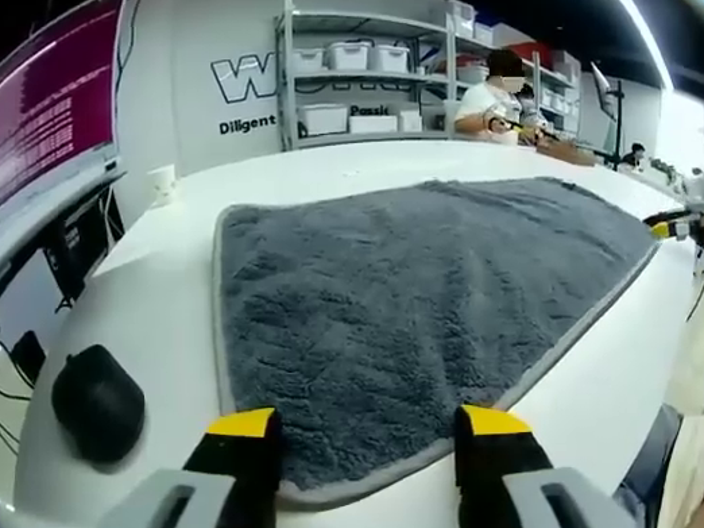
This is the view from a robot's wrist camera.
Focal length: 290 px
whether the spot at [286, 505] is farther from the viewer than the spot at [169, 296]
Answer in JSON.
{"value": false}
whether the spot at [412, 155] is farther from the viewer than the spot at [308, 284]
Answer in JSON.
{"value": true}
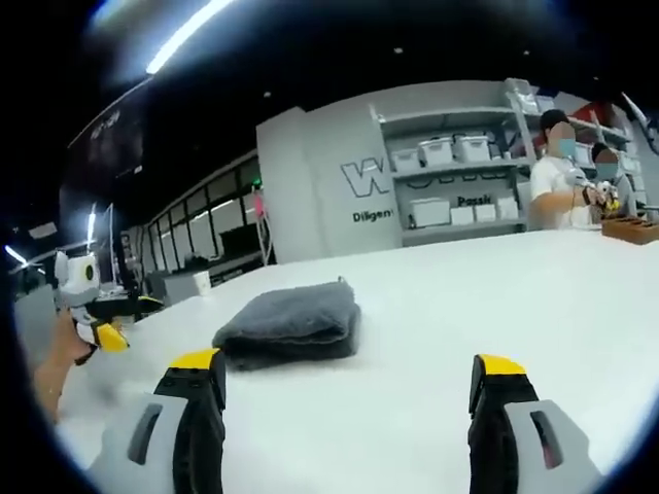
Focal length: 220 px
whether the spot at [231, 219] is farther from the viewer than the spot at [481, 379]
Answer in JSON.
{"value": true}
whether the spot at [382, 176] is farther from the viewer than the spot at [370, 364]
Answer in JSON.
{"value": true}
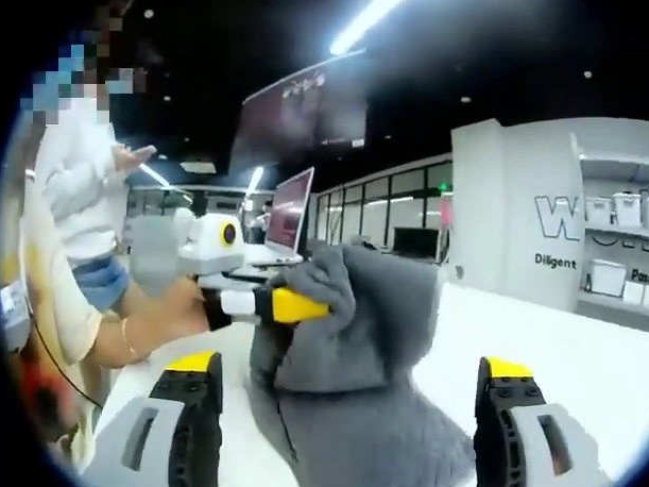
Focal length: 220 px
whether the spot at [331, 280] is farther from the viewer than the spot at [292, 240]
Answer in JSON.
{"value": false}
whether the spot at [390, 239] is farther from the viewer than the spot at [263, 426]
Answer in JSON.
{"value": true}
